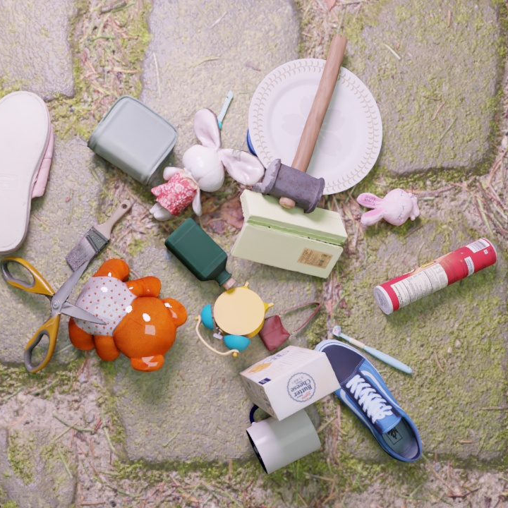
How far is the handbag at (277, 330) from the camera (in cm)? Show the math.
Edge pixels: (264, 346), (319, 302)
Actual size across the line of sight ≈ 11.9 cm
Size in the image = √((319 − 264)² + (346 − 302)²) = 70 px
Focal length ≈ 650 px
Depth = focal length × actual size ÷ size in the image = 650 × 11.9 ÷ 70 = 110.5 cm
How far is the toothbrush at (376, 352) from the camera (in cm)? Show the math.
Edge pixels: (332, 328), (411, 374)
Actual size across the line of sight ≈ 15.7 cm
Size in the image = √((411 − 332)² + (374 − 328)²) = 91 px
Depth = focal length × actual size ÷ size in the image = 650 × 15.7 ÷ 91 = 112.1 cm
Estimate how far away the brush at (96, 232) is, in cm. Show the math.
Edge pixels: (129, 200), (70, 268)
Actual size across the line of sight ≈ 15.1 cm
Size in the image = √((129 − 70)² + (268 − 200)²) = 90 px
Depth = focal length × actual size ÷ size in the image = 650 × 15.1 ÷ 90 = 109.1 cm
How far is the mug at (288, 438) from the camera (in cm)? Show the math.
Edge pixels: (254, 404), (285, 465)
Actual size across the line of sight ≈ 11.2 cm
Size in the image = √((285 − 254)² + (465 − 404)²) = 68 px
Depth = focal length × actual size ÷ size in the image = 650 × 11.2 ÷ 68 = 107.1 cm
